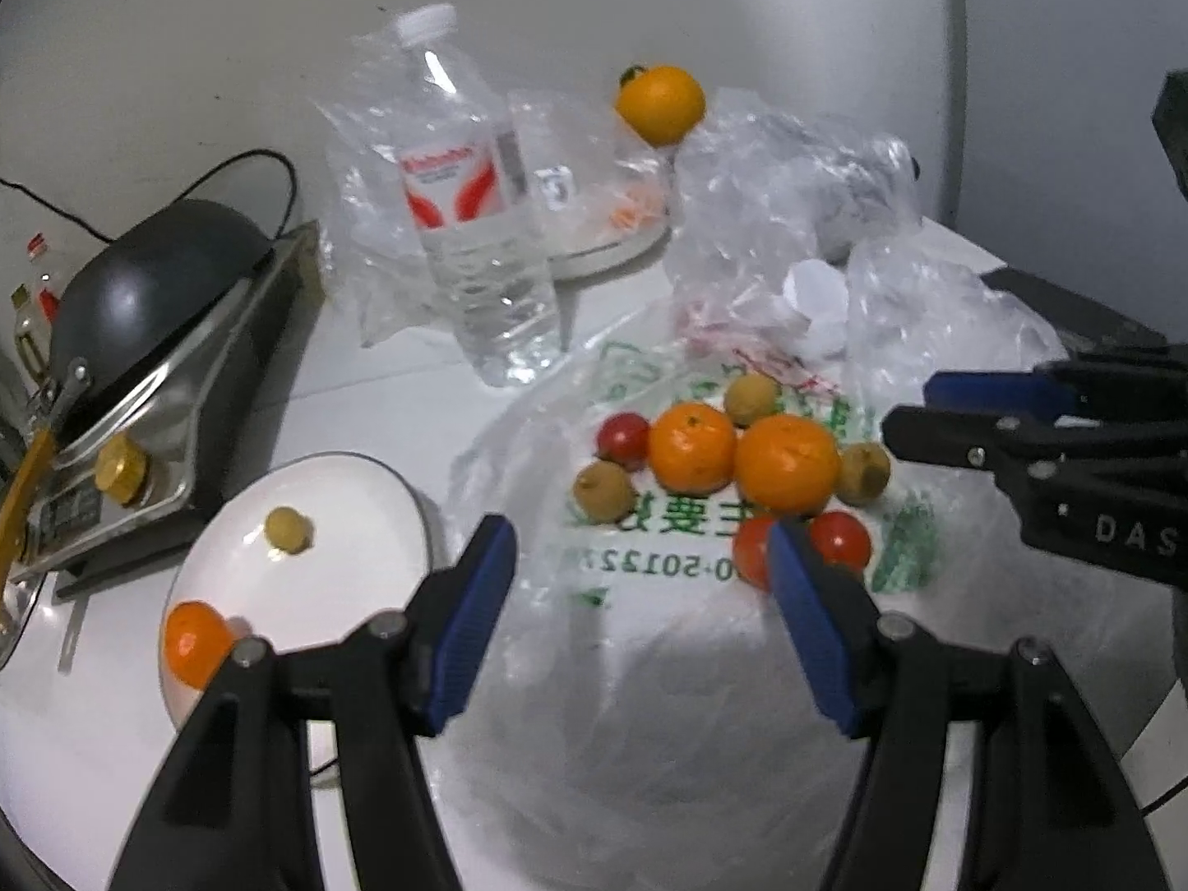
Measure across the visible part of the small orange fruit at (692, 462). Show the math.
True size: about 4.0 cm
Edge pixels: (692, 402), (692, 495)
Size in pixels = 495 - 402 = 93 px
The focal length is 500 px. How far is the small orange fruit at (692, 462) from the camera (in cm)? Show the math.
Depth = focal length * true size / size in pixels = 500 * 4.0 / 93 = 21.5 cm
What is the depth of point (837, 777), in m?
0.122
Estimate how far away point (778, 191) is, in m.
0.250
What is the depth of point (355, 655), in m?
0.064
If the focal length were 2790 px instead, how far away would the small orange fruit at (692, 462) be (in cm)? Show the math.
Depth = focal length * true size / size in pixels = 2790 * 4.0 / 93 = 120.0 cm
